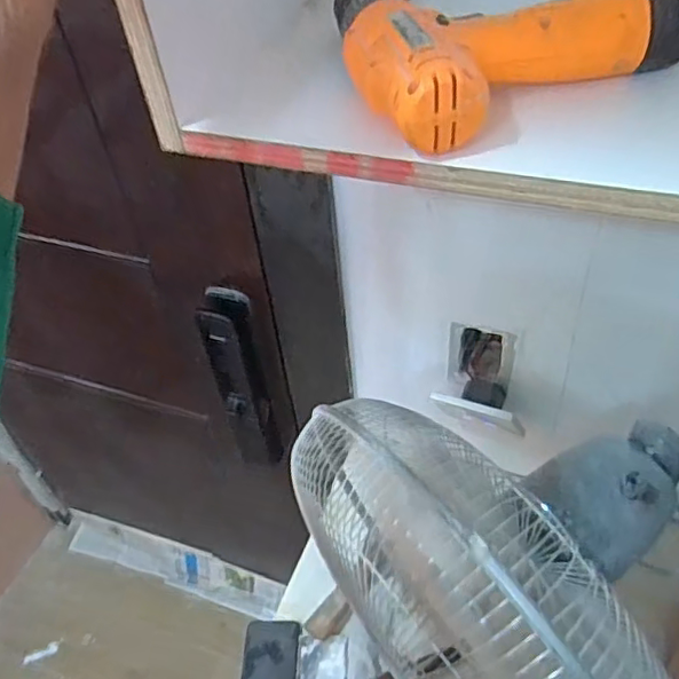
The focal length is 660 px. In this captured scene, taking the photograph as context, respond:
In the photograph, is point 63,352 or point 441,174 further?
point 63,352

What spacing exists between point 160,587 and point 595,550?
67.88 inches

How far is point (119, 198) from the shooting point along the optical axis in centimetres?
97.0

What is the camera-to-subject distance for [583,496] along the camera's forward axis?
575 mm

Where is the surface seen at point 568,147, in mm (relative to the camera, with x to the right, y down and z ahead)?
(130, -109, 378)

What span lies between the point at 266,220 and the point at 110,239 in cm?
31.9

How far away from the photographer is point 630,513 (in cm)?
56.5

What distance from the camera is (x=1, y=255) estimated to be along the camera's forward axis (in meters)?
0.28

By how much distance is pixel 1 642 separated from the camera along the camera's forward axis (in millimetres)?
1943

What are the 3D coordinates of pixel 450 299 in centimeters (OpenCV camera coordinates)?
(14.2, -5.1, 84.4)

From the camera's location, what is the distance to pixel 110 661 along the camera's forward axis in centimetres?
189.0

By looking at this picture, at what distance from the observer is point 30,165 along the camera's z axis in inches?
35.89

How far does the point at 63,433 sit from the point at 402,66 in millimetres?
1705

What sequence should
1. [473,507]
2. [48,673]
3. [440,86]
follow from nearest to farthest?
[440,86], [473,507], [48,673]

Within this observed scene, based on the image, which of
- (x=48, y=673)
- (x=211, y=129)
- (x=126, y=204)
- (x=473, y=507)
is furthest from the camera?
(x=48, y=673)

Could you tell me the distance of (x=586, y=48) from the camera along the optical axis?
39.5 cm

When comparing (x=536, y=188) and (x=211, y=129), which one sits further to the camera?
(x=211, y=129)

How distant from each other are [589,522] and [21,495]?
191.6 cm

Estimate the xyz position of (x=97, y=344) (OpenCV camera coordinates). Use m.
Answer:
(-0.511, 0.010, 1.383)

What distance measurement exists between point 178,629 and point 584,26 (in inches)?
76.15

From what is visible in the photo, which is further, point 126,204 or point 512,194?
point 126,204

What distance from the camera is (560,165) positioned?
367 mm

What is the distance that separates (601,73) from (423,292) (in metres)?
0.46
